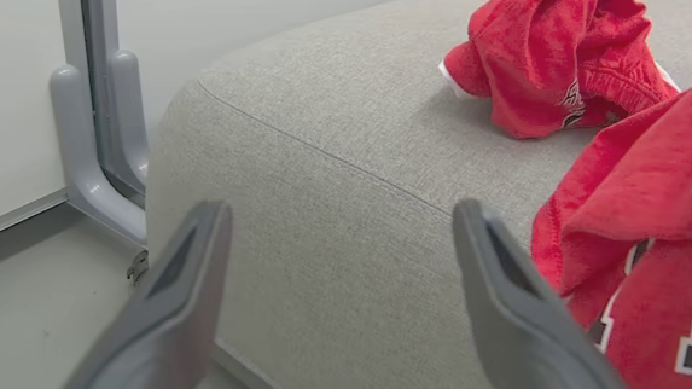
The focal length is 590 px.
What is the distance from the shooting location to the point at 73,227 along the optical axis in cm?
81.1

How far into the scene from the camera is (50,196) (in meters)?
0.741

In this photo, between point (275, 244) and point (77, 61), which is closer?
point (275, 244)

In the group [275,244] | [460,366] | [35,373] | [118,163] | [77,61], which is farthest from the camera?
[118,163]

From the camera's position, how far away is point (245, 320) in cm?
48.3

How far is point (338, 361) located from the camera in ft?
1.383

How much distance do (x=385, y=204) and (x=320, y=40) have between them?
21.4 cm

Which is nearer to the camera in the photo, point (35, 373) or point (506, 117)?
point (506, 117)

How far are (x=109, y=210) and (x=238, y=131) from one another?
38.2cm

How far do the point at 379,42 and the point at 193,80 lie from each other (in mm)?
164

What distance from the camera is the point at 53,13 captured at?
64.1cm

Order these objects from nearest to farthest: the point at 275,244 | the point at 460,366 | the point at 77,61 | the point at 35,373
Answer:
the point at 460,366
the point at 275,244
the point at 35,373
the point at 77,61

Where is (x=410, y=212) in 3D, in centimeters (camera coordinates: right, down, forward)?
(4.0, 1.1, 36.6)

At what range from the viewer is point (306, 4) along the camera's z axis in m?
0.983

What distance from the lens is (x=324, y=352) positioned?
430 mm

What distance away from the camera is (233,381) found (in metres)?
0.638

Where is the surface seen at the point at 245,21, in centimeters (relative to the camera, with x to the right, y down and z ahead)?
(-15.1, -26.3, 88.4)

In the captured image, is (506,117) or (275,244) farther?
(275,244)

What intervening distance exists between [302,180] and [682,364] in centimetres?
27.7

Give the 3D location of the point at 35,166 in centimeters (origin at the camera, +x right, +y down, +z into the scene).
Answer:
(-37.0, -3.4, 70.5)

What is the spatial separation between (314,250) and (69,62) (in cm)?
45.5

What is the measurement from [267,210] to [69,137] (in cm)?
41.8

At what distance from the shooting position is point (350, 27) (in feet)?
1.851
